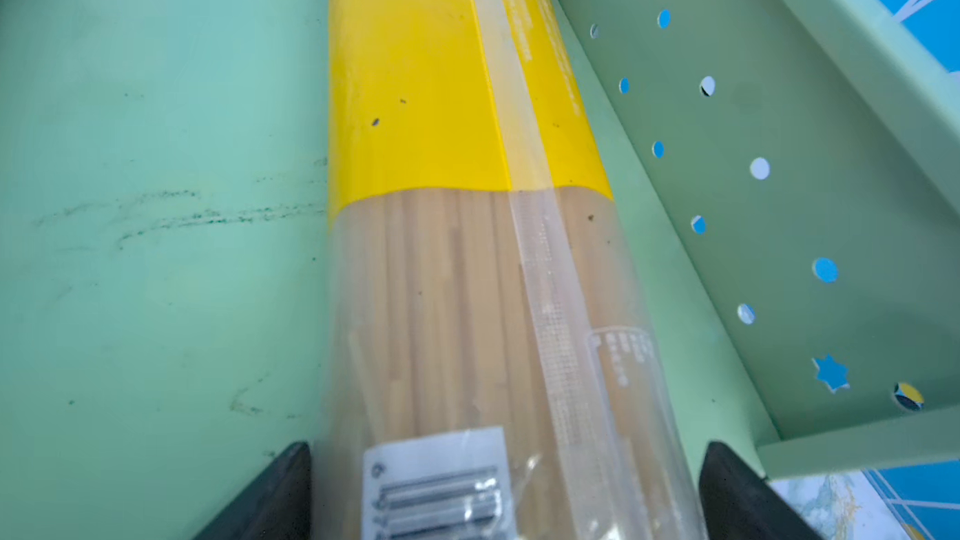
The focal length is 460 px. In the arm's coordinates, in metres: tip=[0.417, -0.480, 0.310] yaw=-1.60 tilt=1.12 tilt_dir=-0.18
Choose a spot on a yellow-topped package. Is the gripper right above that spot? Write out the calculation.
Yellow-topped package: pixel (509, 513)
Where the gripper would land: (497, 467)
Offset right in the image ≈ -0.003 m
Offset up in the image ≈ -0.009 m
Image right, in the arm's axes = (cos(yaw), sin(yaw)) = (cos(-1.60), sin(-1.60)) = (-0.029, -1.000)
Image up, in the arm's axes = (-sin(yaw), cos(yaw)) = (1.000, -0.029)
Move = offset right × image right + offset up × image up = -0.003 × (-0.029, -1.000) + (-0.009) × (1.000, -0.029) = (-0.009, 0.003) m
Target = tip + move = (0.417, -0.480) + (-0.009, 0.003) = (0.408, -0.477) m
Distance to move = √((-0.009)² + 0.003²) = 0.009 m
Lined up (within 0.02 m)? 0.009 < 0.02, so yes
